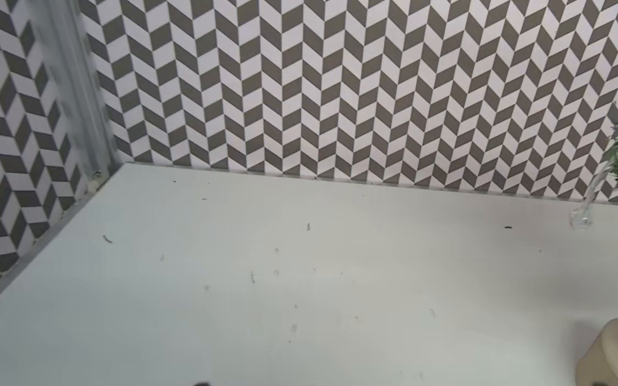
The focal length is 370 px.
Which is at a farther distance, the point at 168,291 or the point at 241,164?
the point at 241,164

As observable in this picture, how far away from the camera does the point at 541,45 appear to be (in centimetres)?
44.6

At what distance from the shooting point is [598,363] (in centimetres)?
26.2

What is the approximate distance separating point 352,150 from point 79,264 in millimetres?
345

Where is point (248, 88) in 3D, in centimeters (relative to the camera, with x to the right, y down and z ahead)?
(-7.5, -13.4, 52.0)

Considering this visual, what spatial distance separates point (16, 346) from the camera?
1.113ft

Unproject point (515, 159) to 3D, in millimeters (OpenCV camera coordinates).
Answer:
(330, -49, 534)

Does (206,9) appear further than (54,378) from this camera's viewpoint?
Yes

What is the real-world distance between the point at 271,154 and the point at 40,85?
26.4cm

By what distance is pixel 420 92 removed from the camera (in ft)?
1.626

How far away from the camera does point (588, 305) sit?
0.368m

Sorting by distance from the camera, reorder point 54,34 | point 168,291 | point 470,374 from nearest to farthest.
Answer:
point 470,374
point 168,291
point 54,34

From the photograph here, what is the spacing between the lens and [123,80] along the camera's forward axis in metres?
0.527

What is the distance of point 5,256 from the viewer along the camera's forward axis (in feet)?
1.405

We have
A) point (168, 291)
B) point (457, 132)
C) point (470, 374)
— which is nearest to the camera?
point (470, 374)

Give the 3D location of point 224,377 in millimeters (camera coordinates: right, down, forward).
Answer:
(-62, 136, 310)

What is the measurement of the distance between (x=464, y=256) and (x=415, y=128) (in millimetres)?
192

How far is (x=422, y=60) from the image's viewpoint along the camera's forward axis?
0.474 m

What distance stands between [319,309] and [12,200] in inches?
12.79

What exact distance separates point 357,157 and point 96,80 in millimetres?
349

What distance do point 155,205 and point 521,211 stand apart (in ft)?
1.639

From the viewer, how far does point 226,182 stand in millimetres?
522

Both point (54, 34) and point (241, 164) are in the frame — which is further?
point (241, 164)
